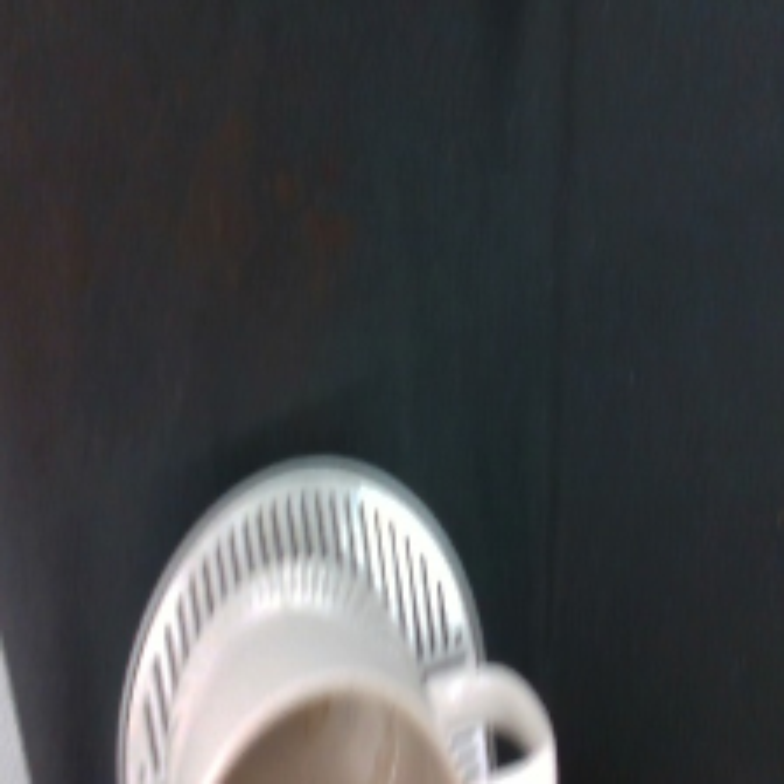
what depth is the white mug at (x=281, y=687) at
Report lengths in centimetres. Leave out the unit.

26.9

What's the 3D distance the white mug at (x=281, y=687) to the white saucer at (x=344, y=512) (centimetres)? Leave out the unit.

8.6

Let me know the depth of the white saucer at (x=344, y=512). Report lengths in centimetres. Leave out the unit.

34.8

